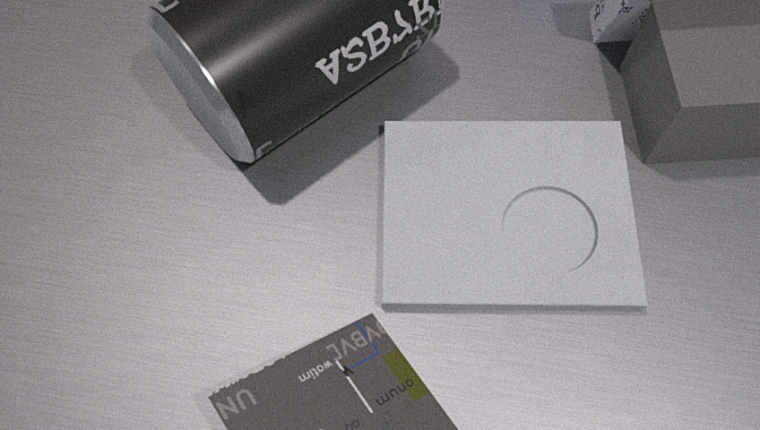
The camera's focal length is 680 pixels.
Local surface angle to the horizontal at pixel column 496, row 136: 0°
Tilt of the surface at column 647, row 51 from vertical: 0°
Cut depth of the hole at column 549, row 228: 0.003 m
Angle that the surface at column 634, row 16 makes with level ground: 71°
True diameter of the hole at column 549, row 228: 0.040 m
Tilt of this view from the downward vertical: 24°
